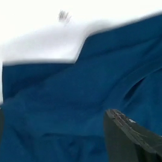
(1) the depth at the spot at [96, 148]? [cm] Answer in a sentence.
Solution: Seen from the camera, the spot at [96, 148] lies at a depth of 35.2 cm.
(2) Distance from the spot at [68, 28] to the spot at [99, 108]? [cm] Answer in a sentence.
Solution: The straight-line distance between the spot at [99, 108] and the spot at [68, 28] is 13.6 cm.
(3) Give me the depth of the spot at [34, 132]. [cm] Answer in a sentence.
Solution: The range from the camera to the spot at [34, 132] is 29.2 cm.
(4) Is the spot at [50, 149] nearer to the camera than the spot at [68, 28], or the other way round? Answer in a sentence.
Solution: In this photo, of the spot at [68, 28] and the spot at [50, 149], the one closer to the camera is the spot at [50, 149].
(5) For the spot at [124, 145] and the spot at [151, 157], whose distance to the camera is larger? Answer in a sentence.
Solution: Of the spot at [124, 145] and the spot at [151, 157], the one sitting further away is the spot at [124, 145].
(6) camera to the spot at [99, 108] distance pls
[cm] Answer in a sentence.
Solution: From the lens, the spot at [99, 108] is about 34.9 cm away.
